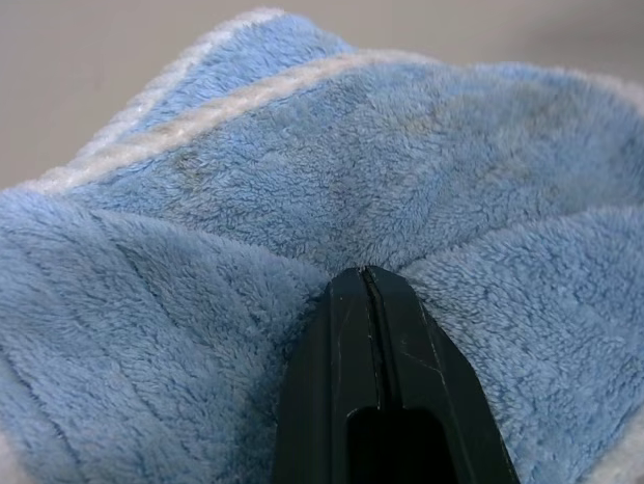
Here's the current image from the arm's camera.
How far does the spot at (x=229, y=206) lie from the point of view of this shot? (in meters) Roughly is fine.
0.10
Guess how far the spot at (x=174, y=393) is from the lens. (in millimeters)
75
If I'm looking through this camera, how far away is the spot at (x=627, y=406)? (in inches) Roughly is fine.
3
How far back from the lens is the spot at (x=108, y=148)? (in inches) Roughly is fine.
4
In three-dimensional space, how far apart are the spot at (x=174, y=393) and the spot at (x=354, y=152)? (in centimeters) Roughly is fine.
7
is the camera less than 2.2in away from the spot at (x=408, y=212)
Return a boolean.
False
